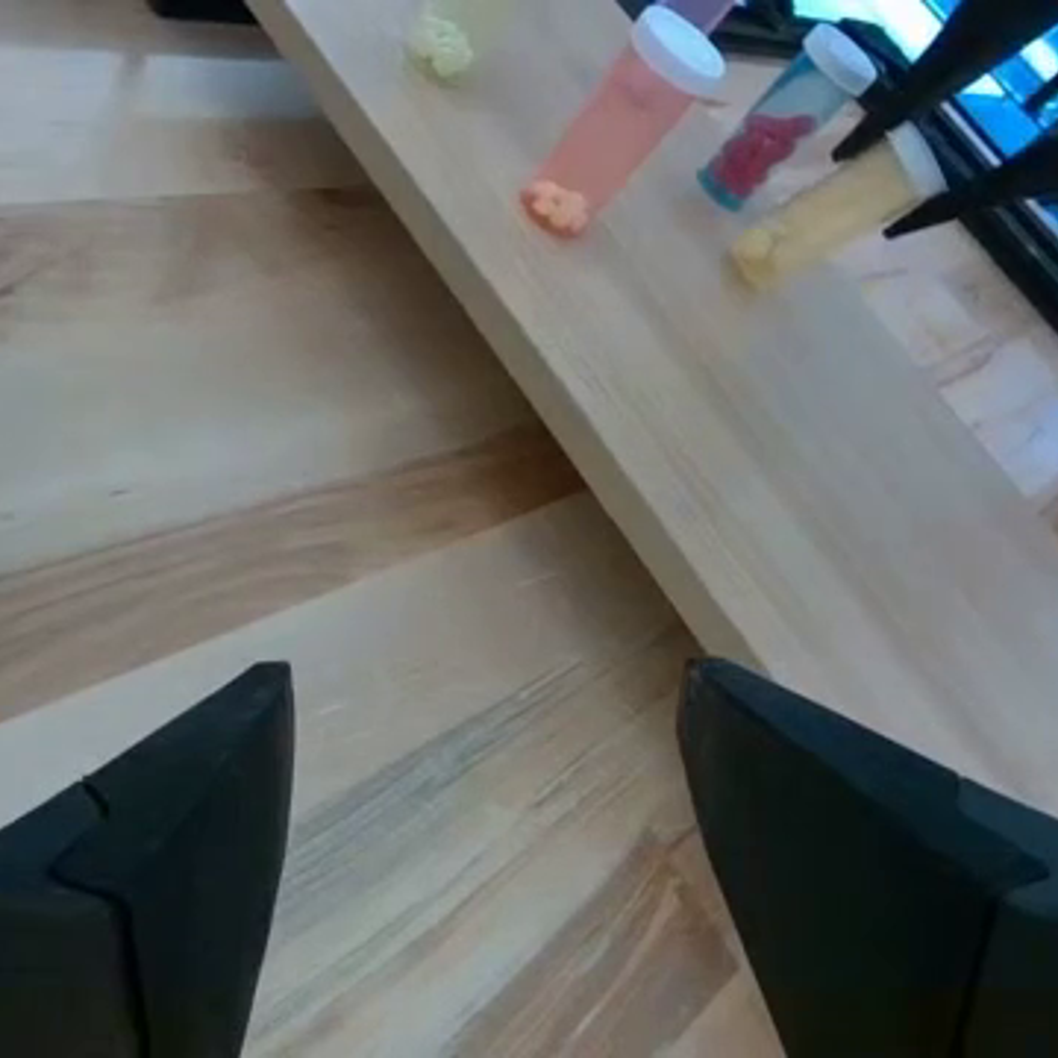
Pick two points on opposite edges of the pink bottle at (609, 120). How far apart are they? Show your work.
True size ≈ 2.3 cm
Endpoints: (585, 104), (653, 149)
Size in pixels = √((653 - 585)² + (149 - 104)²) = 82 px
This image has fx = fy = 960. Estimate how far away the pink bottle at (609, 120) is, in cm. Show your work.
Distance = focal length · true size / size in pixels = 960 · 2.3 / 82 = 26.9 cm
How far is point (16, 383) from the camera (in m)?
0.227
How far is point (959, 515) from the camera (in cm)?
32.1
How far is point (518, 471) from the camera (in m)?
0.297
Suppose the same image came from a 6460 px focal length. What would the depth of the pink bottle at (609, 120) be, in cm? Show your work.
Distance = focal length · true size / size in pixels = 6460 · 2.3 / 82 = 181.2 cm
